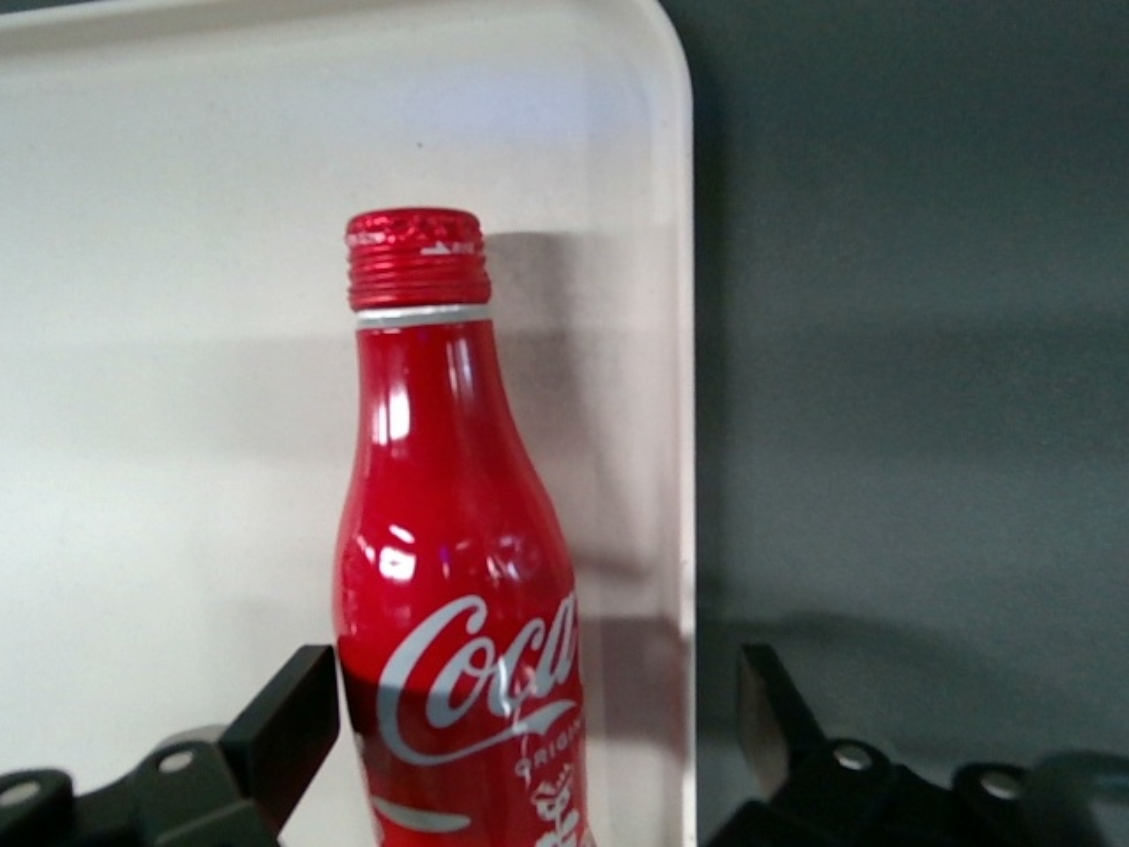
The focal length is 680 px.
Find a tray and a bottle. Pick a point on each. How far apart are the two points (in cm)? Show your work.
Tray: pixel (194, 149), depth: about 18.2 cm
Bottle: pixel (456, 622), depth: about 12.8 cm
Difference across the image: about 13.7 cm
Depth difference = 18.2 - 12.8 = 5.4 cm
Straight-line distance = sqrt(difference across the image^2 + depth difference^2) = sqrt(13.7^2 + 5.4^2) = 14.7 cm
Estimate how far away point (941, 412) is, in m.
0.16
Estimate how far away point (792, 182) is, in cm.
15.5
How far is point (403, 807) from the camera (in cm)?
13.5
